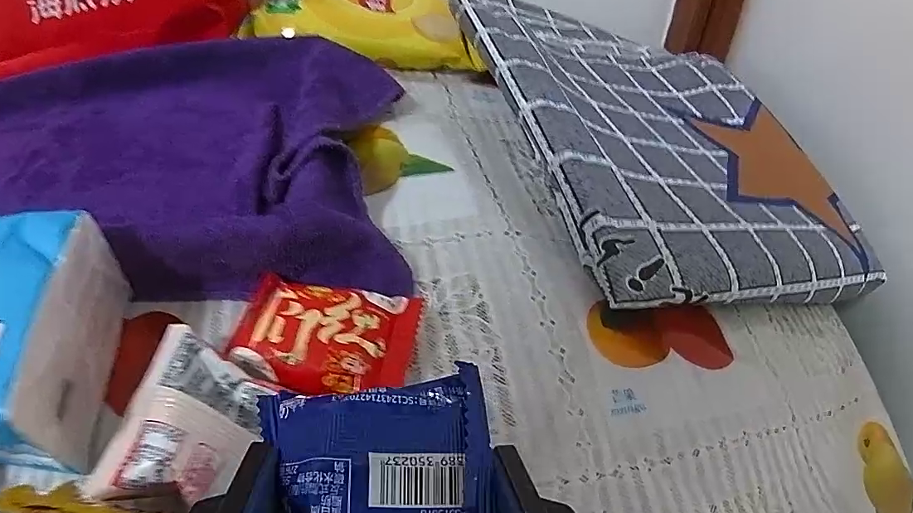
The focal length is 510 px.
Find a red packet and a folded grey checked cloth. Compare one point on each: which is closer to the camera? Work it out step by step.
Red packet: pixel (327, 335), depth ≈ 17.4 cm
Folded grey checked cloth: pixel (662, 137), depth ≈ 28.9 cm
Compare the depths: 17.4 < 28.9
Answer: red packet
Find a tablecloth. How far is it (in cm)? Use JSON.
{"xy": [704, 494], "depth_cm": 16.2}
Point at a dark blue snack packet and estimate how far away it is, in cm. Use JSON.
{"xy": [386, 485], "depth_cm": 10.2}
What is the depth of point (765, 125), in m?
0.308
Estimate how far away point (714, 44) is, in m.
0.398
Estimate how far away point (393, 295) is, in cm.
20.7
